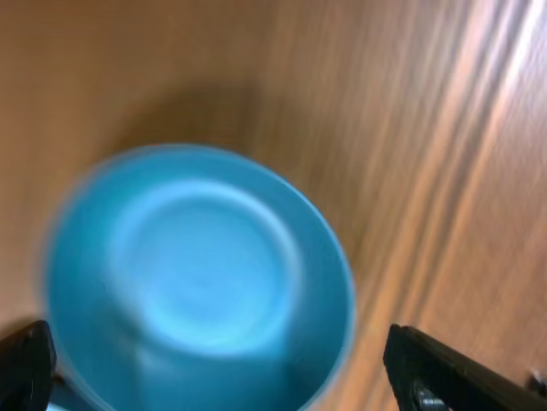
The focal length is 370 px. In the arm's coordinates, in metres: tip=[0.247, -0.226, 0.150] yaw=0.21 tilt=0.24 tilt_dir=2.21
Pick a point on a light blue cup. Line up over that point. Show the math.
Light blue cup: pixel (201, 285)
Spot straight below the gripper: (254, 208)
Error right in the picture ≈ -0.036 m
Error up in the picture ≈ -0.057 m
Picture right, in the arm's axes = (cos(yaw), sin(yaw)) = (cos(0.21), sin(0.21)) = (0.978, 0.208)
Picture up, in the arm's axes = (-sin(yaw), cos(yaw)) = (-0.208, 0.978)
Move = error right * picture right + error up * picture up = -0.036 * (0.978, 0.208) + (-0.057) * (-0.208, 0.978) = (-0.023, -0.063) m
Target = tip + move = (0.247, -0.226) + (-0.023, -0.063) = (0.224, -0.289) m
Distance to move = sqrt((-0.023)^2 + (-0.063)^2) = 0.067 m
Lined up already (within 0.02 m)? 0.067 >= 0.02, so no
